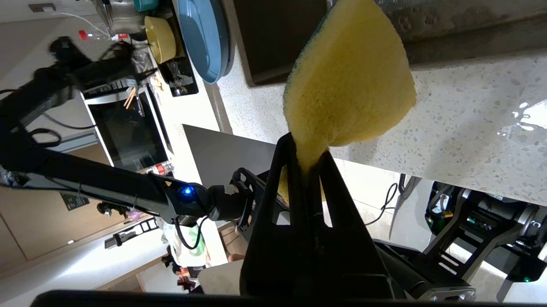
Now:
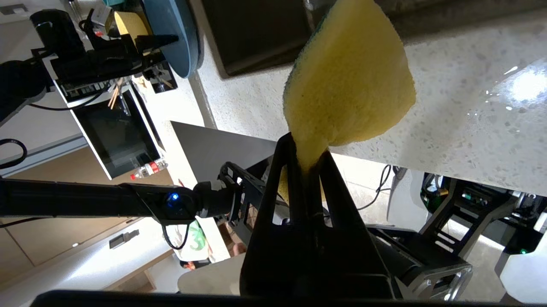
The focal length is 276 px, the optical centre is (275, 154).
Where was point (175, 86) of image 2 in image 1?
[194, 91]
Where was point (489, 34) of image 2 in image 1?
[525, 62]
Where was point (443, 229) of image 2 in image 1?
[447, 251]
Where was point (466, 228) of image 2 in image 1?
[468, 253]
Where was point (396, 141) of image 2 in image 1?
[425, 155]
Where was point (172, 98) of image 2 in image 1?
[187, 102]
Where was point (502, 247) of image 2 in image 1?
[505, 275]
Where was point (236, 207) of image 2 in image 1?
[247, 212]
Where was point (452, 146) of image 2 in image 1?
[481, 162]
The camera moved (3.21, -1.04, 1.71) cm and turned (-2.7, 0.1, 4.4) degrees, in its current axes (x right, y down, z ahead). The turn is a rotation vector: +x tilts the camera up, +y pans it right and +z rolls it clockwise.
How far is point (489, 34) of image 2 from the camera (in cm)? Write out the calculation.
Same point in image 1: (525, 62)
Lens distortion: small
Without the rotation = (525, 62) rotated by (2.7, -0.1, -4.4) degrees = (520, 28)
Disparity in x = 520 - 489 = 31 px
Pixels from centre = 520 - 275 = 245 px
Depth = (focal length * move right - pixels from centre * move ahead) / disparity = (276 * 3.21 - 245 * 1.71) / 31 = (885.96 - 418.95) / 31 = 467.01 / 31 = 15.1 cm
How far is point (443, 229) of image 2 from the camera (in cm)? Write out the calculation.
Same point in image 1: (447, 251)
Lens distortion: small
Without the rotation = (447, 251) rotated by (2.7, -0.1, -4.4) degrees = (450, 223)
Disparity in x = 450 - 443 = 7 px, too small to triangulate
Depth ~ 82.9 cm
